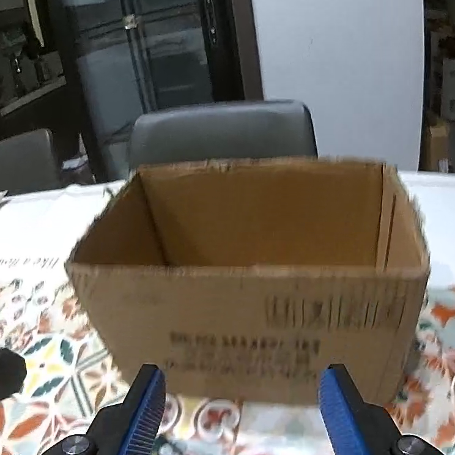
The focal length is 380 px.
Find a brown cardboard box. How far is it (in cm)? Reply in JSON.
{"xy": [244, 276], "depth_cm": 20.6}
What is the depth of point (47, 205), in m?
0.69
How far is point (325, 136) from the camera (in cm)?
133.4
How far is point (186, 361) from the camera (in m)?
0.28
